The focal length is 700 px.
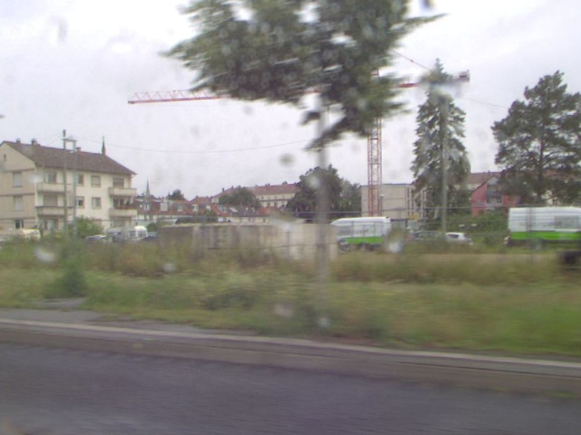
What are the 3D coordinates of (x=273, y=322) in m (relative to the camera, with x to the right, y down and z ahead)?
(-0.23, 1.35, 9.34)

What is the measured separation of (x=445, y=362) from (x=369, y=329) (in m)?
1.84

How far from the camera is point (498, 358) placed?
7.27 m

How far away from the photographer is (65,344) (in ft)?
29.6

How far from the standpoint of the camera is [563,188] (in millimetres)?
73203

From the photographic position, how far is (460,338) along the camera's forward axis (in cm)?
851

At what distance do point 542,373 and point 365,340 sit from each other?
8.30 ft

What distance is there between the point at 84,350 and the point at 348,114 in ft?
14.5

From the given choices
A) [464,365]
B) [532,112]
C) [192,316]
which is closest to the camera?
[464,365]

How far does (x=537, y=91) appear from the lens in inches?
2950

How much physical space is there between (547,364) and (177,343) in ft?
13.5

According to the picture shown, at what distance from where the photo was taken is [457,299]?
38.0ft

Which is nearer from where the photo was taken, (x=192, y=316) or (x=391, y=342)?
(x=391, y=342)

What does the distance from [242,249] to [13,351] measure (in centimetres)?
1328

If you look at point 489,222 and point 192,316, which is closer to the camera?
point 192,316

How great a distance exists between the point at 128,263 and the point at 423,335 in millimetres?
16024

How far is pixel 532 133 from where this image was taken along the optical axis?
73932mm

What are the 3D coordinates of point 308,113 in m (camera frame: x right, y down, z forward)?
(0.23, -1.32, 9.40)

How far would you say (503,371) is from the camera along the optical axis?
663 centimetres

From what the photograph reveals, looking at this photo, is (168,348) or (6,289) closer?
(168,348)

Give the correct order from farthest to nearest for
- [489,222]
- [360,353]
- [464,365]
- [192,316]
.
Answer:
[489,222]
[192,316]
[360,353]
[464,365]

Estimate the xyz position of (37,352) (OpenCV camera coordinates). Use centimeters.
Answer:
(-326, 167, 884)

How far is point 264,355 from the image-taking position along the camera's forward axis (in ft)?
25.3
